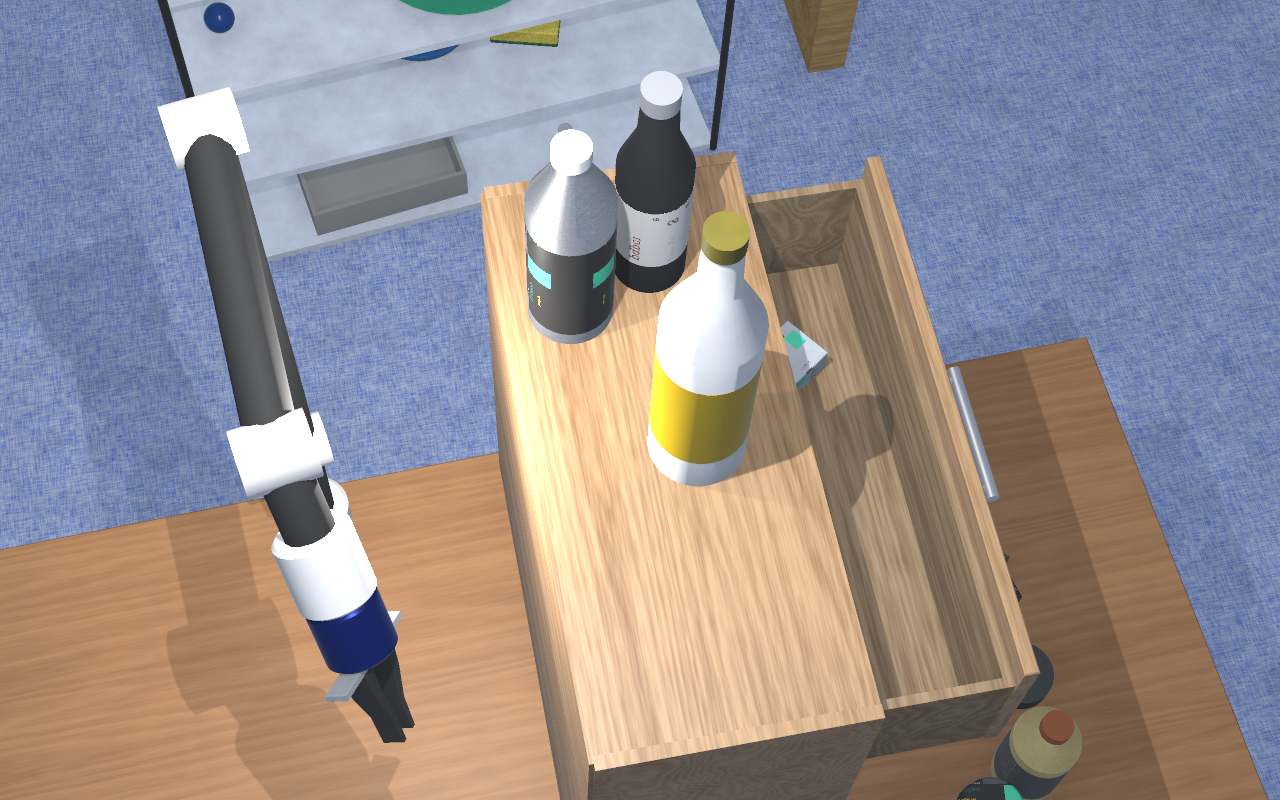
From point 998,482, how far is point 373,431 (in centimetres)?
116.7

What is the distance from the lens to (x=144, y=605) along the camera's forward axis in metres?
1.926

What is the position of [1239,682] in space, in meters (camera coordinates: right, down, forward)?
(0.873, 0.411, 2.742)

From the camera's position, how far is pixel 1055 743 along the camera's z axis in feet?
5.740

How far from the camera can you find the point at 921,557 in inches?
62.90

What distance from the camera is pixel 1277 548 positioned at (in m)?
2.843

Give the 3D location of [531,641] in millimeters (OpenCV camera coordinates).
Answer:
(-111, 246, 1922)

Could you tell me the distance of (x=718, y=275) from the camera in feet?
3.964

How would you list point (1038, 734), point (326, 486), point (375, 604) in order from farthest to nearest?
point (326, 486)
point (1038, 734)
point (375, 604)

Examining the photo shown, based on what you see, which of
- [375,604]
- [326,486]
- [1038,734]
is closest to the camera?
[375,604]

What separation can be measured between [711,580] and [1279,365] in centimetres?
186.7

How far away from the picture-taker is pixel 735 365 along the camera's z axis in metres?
1.273

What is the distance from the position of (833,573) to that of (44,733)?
2.900 ft

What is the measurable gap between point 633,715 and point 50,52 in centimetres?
224.0

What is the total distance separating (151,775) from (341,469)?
3.404 ft

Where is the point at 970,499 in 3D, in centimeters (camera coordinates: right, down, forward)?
(25.6, 7.7, 145.7)

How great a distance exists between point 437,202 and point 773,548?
1.753 meters

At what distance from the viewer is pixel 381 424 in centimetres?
288.6

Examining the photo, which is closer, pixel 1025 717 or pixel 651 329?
pixel 651 329

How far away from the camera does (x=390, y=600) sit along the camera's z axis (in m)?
1.938

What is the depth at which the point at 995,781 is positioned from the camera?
5.802 ft

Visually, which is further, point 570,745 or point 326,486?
point 326,486
